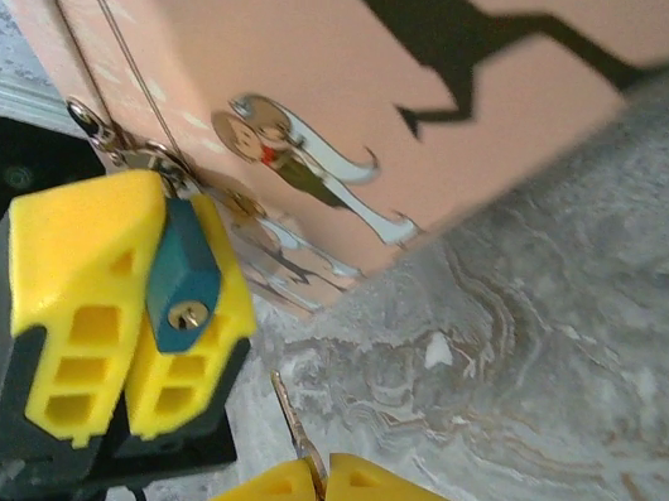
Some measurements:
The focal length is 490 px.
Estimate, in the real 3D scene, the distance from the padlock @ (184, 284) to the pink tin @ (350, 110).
0.048 m
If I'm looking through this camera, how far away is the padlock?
0.095 m
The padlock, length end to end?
0.029 m
